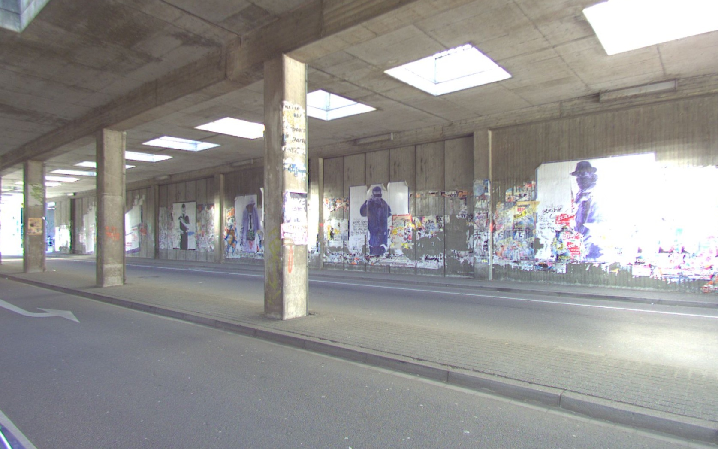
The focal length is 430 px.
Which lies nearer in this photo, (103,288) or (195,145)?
(103,288)

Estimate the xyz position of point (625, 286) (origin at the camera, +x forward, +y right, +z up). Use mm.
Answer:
(11008, 6715, -1511)

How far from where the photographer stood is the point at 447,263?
555 inches

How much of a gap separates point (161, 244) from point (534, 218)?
22054 millimetres

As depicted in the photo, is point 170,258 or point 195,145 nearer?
point 195,145

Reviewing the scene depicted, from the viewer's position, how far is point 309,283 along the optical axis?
23.0ft

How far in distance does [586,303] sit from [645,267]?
8.30 ft

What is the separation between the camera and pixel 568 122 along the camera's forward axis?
39.1 ft

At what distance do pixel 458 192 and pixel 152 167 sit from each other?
15.8 metres

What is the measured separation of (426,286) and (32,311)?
9.78 metres

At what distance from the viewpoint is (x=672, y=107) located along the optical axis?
34.4ft

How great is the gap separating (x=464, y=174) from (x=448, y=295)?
469cm

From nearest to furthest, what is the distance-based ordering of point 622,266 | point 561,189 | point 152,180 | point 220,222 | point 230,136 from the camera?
point 622,266, point 561,189, point 230,136, point 220,222, point 152,180

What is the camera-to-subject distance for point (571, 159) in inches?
465

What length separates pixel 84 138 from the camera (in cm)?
1191

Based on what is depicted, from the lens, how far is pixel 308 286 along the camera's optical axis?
6998mm

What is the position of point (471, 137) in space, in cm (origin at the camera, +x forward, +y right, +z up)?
(1362, 353, 266)

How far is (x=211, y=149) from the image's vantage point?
56.9 ft

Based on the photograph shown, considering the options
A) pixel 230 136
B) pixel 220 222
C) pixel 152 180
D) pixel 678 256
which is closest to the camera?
pixel 678 256

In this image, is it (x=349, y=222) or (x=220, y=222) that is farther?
(x=220, y=222)

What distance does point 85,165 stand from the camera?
69.8 feet

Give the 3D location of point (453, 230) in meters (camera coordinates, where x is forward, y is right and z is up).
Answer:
(13.98, 3.05, -0.19)

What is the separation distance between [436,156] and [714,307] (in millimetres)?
8132
